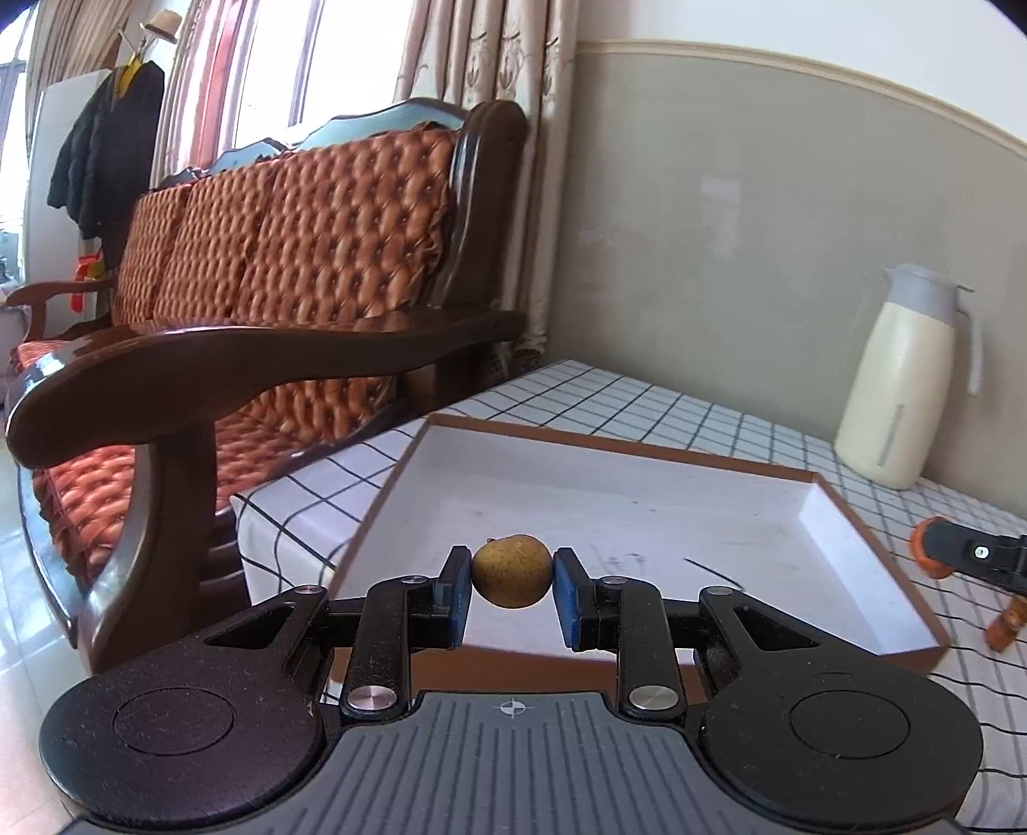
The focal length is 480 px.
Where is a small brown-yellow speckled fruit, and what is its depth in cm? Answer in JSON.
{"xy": [511, 569], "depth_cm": 12.8}
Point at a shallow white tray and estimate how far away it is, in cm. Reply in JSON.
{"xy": [675, 520], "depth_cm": 34.1}
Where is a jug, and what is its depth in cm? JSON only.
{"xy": [900, 390], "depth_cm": 41.9}
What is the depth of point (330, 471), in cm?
35.0
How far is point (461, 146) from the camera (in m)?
0.579
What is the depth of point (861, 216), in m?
0.484
